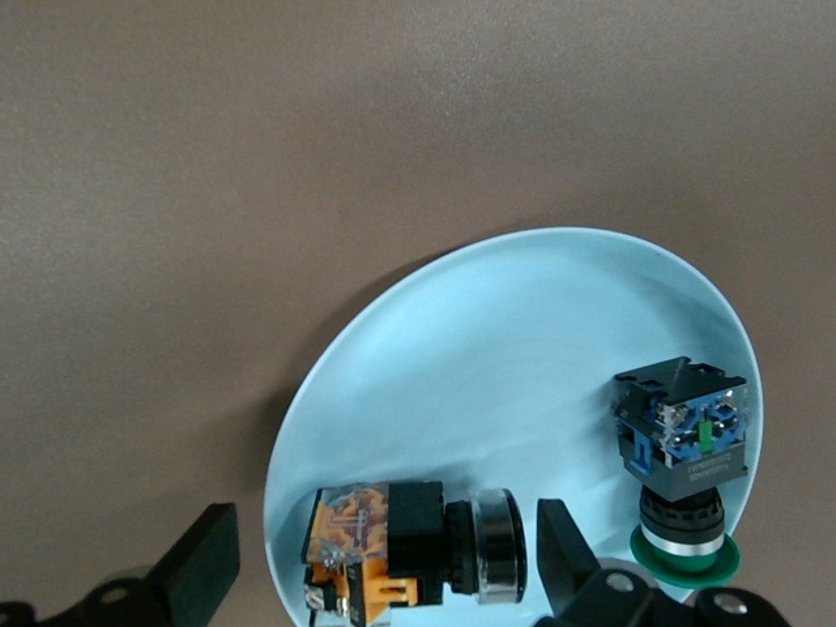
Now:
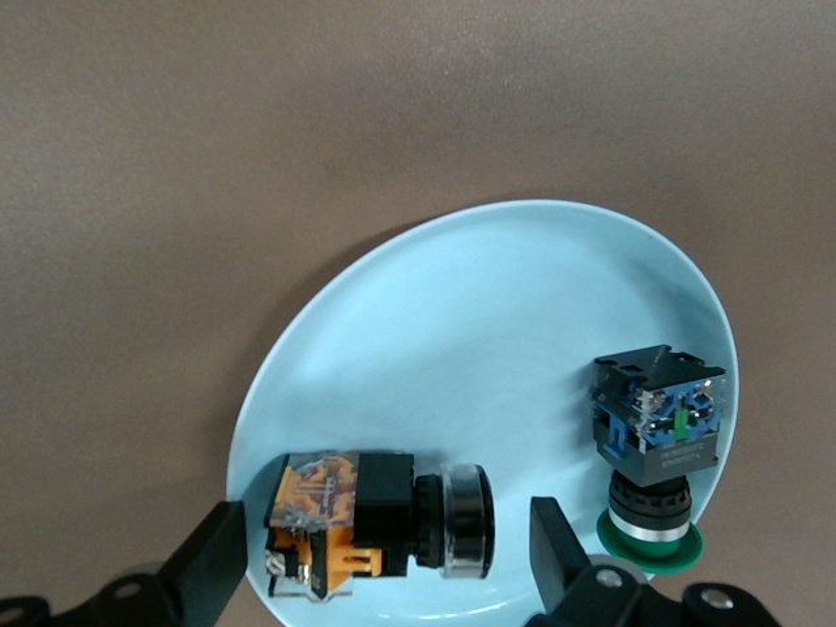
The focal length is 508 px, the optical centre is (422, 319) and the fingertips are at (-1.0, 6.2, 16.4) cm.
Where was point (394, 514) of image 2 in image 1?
[426, 542]
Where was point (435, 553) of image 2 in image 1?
[469, 579]
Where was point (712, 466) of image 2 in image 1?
[742, 476]
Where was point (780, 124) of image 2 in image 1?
[780, 132]
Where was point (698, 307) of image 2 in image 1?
[713, 318]
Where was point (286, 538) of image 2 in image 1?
[323, 573]
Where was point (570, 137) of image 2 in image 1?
[572, 163]
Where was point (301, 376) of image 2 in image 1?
[328, 413]
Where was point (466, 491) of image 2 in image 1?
[496, 516]
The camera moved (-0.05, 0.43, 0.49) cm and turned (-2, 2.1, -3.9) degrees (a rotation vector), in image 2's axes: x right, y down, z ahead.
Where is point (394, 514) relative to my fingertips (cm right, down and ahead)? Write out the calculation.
Same point in image 1: (426, 542)
Lens distortion: small
With the camera's turn undone = (426, 542) rotated by (2, -2.1, 3.9) degrees = (393, 520)
Shift in y = 520 - 514 = 6 px, too small to triangulate
Depth by eye ≈ 14.7 cm
Right of the camera = (x - centre x) * depth / focal length = (394 - 422) * 14.7 / 508 = -0.8 cm
Down from the camera = (y - centre y) * depth / focal length = (514 - 319) * 14.7 / 508 = 5.6 cm
Offset = (right, down, depth) - fingertips = (-0.8, 5.6, 14.7) - (-1.0, 6.2, 16.4) = (0.2, -0.6, -1.7) cm
Between the fingers? yes
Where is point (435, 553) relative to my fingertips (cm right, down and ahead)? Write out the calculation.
Same point in image 1: (469, 579)
Lens distortion: small
With the camera's turn undone = (469, 579) rotated by (2, -2.1, 3.9) degrees = (433, 558)
Shift in y = 558 - 553 = 5 px, too small to triangulate
Depth by eye ≈ 15.0 cm
Right of the camera = (x - centre x) * depth / focal length = (435 - 422) * 15.0 / 508 = 0.4 cm
Down from the camera = (y - centre y) * depth / focal length = (553 - 319) * 15.0 / 508 = 6.9 cm
Offset = (right, down, depth) - fingertips = (0.4, 6.9, 15.0) - (-1.0, 6.2, 16.4) = (1.4, 0.7, -1.4) cm
Between the fingers? yes
